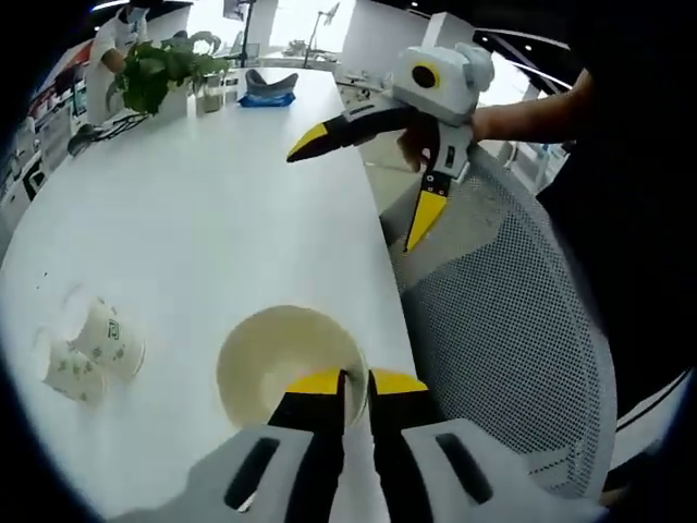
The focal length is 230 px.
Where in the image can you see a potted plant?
(163, 68)

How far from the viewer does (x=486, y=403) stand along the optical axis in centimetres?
17.3

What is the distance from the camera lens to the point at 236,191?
30.1 centimetres

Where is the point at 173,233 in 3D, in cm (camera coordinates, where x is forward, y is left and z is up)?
(23.0, 23.2, 3.5)

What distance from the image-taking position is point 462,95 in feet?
0.48

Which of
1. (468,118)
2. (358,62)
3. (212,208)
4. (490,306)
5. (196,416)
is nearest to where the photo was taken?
(196,416)

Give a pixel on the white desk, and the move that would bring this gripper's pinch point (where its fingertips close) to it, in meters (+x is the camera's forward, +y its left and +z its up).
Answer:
(218, 207), offset (0.149, 0.184, 0.123)

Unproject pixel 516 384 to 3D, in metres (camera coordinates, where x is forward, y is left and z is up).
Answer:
(0.157, -0.158, -0.120)

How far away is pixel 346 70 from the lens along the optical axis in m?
3.77

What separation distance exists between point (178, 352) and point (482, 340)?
314 mm

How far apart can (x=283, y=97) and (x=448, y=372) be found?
0.78 m

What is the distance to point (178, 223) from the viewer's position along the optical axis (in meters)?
0.24

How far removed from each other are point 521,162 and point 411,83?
6.994 feet

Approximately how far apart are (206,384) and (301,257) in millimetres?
170

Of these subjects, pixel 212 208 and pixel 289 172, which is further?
pixel 289 172

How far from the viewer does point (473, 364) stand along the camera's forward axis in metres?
0.21

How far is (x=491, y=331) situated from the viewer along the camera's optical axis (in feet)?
0.69

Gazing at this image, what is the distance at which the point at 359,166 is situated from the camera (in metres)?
0.42
